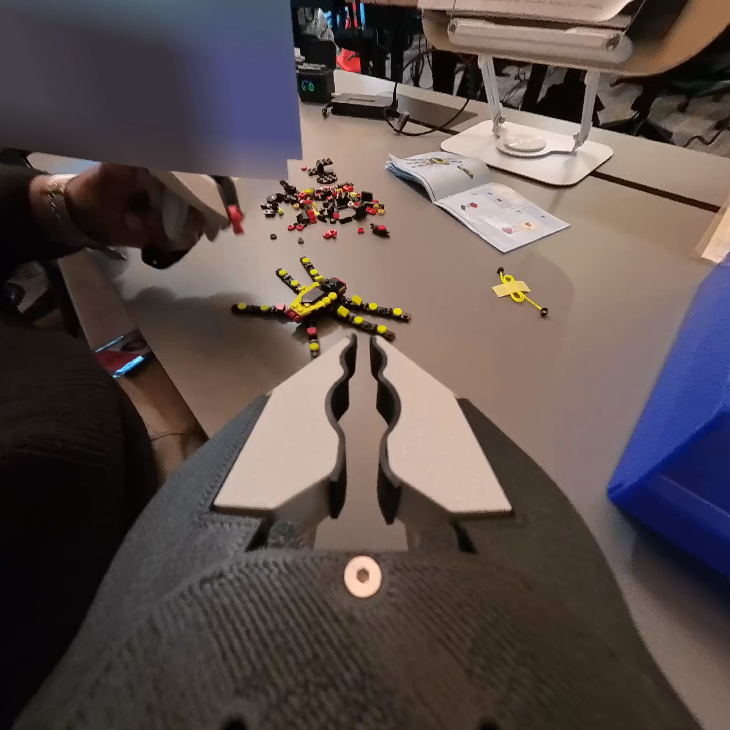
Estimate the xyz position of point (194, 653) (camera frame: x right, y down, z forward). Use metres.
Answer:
(-0.023, 0.039, 0.042)

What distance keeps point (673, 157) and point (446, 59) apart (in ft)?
7.00

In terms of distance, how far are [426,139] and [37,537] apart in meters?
0.67

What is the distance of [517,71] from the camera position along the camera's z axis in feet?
6.65

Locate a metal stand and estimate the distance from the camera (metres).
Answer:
(529, 150), 0.468 metres

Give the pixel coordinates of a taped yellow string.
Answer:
(515,295)

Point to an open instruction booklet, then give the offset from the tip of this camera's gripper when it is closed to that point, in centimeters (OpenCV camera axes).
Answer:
(482, 201), offset (15.4, -20.0, 24.9)

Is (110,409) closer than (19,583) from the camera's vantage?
No

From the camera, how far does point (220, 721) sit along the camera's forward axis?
37 mm

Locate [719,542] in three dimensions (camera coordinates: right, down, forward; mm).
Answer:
(161, 81, 140)

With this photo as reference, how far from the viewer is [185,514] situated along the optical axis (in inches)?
2.46

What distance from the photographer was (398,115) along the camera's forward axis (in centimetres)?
59.2

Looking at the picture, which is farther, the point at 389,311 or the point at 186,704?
the point at 389,311

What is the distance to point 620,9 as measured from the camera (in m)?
0.29

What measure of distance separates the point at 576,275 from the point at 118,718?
39.5 centimetres

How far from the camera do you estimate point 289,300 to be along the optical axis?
31.3 centimetres

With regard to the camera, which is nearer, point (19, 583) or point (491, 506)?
point (491, 506)

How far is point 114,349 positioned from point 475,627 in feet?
1.14

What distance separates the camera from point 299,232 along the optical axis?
38.6 centimetres

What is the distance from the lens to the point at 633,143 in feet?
1.61

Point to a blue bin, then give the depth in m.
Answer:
(679, 454), 0.130 m
